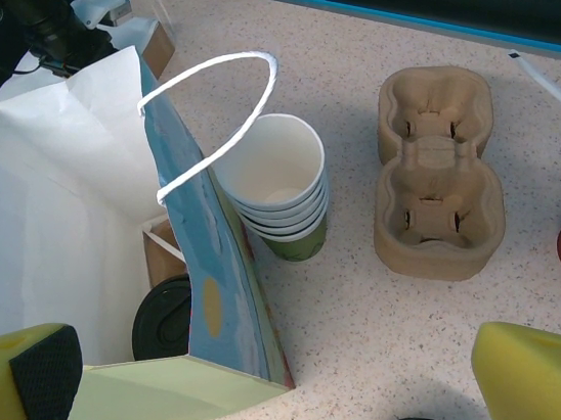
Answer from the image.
Operator: If a spotlight sweeping sideways lit the brown pulp cup carrier first and then the black lid, which way was it moving, right or left?
Robot: Left.
Operator: If the image were mirrored left-to-right, which side would the brown pulp cup carrier be on relative to the black lid, left or right?
Robot: Left.
